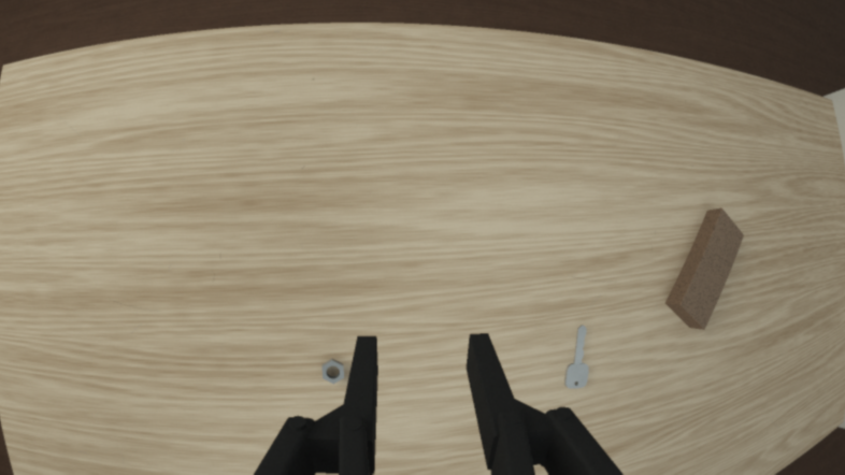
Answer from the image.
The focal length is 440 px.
Give the fingertip-relative position of the nut, gripper frame. [cm] Use signs: + is right and down and forward. Answer: -6, 13, 12
Estimate the left/right move needed to align the gripper with the box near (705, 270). [cm] Use signs: + is right. Answer: 29
How should I move — left/right, up/down — so the gripper aims at the key in cm? Positive means right and down. Answer: 15, 15
How far do I shift left or right to line up with pixel (705, 307) in cm? Count right as positive. Answer: 29
would 10 centimeters of forward travel leave the gripper short of the box Answer: Yes
if the hand moves 36 centimeters straight ahead, does it still fall short of pixel (320, 120) Answer: No
Give the fingertip-relative position of pixel (431, 65), gripper frame. [cm] Positive means right and down and forward. Answer: 2, -9, 25
What lateral offset separates pixel (320, 120) from the gripper's fingertips in cm? Positive means right. Answer: -7
